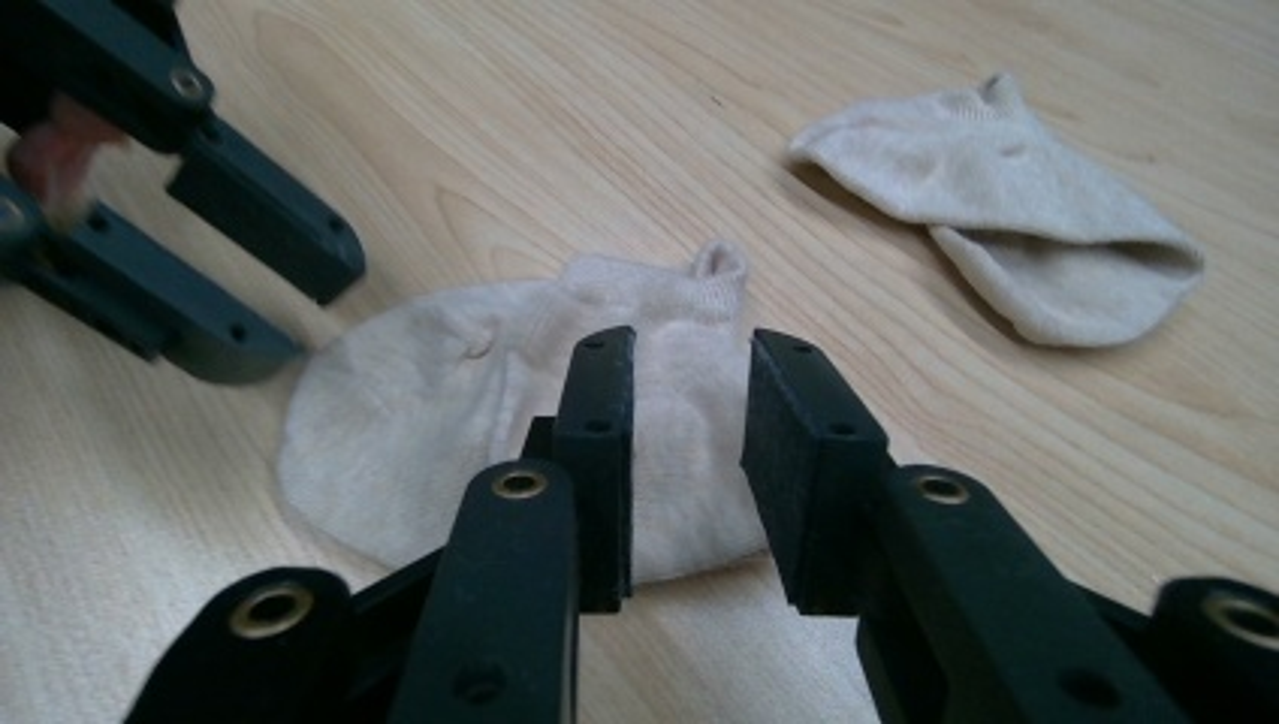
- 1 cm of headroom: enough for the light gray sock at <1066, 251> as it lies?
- No
